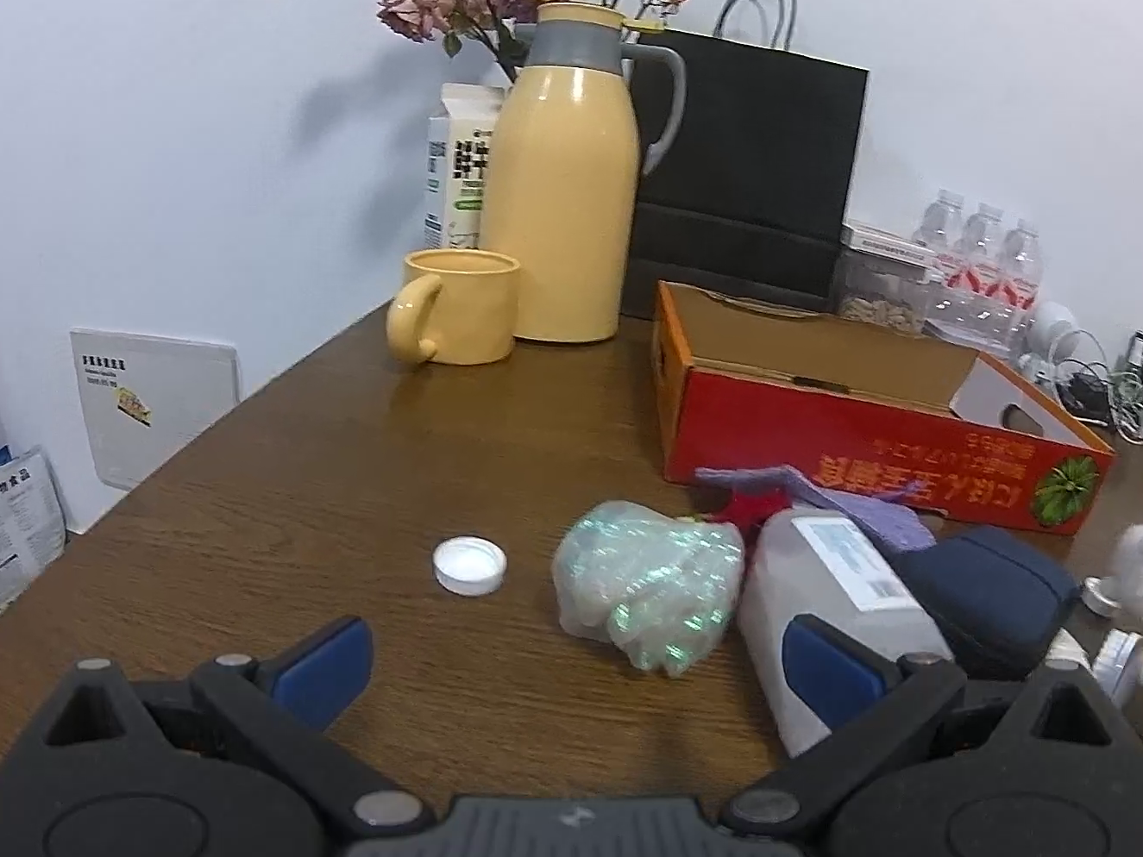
In a largest-first ranking, would it be wrong to place the yellow mug ahead of the small white bottle cap seen at column 470, row 565? -> no
Which would need a bigger patch of clear table to be put down, the small white bottle cap seen at column 470, row 565 or the yellow mug? -> the yellow mug
Which side of the frame, right or left, is free of the red cardboard box seen at column 873, row 409? -> left
